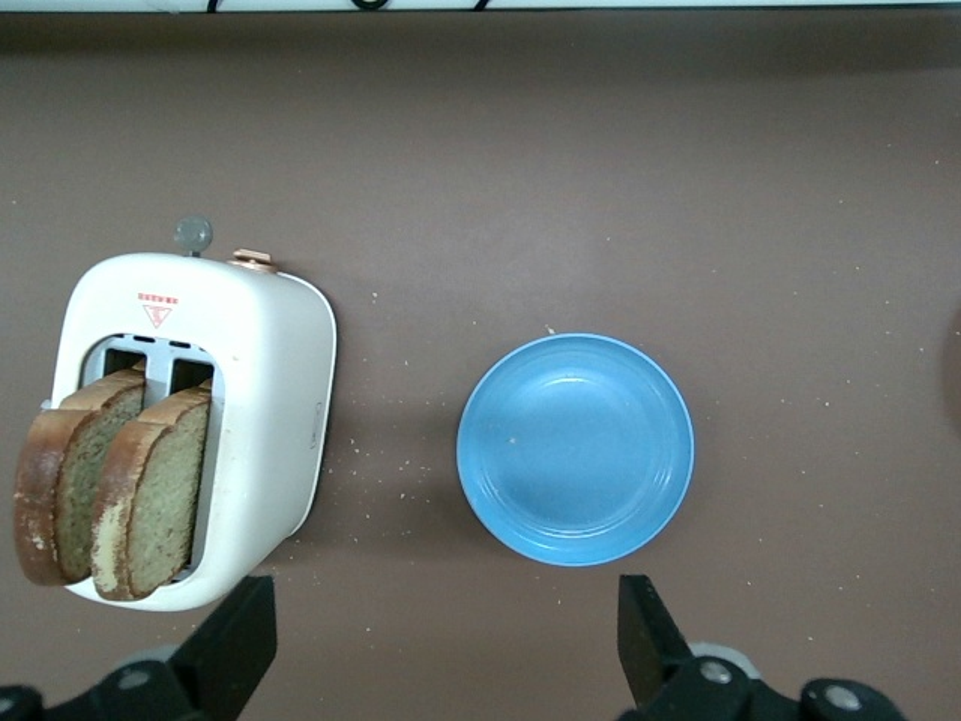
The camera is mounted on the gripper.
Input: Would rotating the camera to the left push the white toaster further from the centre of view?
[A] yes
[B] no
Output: [B]
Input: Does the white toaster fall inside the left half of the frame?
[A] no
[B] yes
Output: [B]
